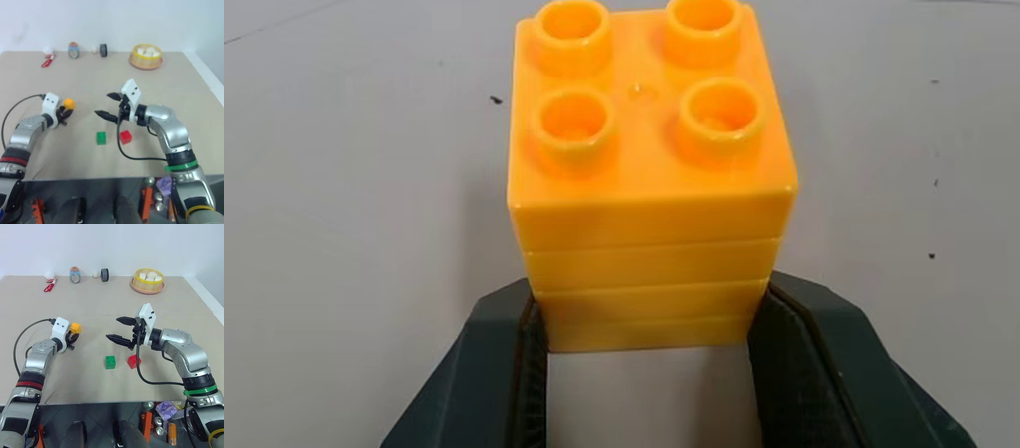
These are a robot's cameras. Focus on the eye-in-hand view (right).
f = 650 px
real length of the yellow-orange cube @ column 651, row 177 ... 48 mm
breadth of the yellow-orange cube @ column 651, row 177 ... 33 mm
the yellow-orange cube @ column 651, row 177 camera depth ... 74 mm
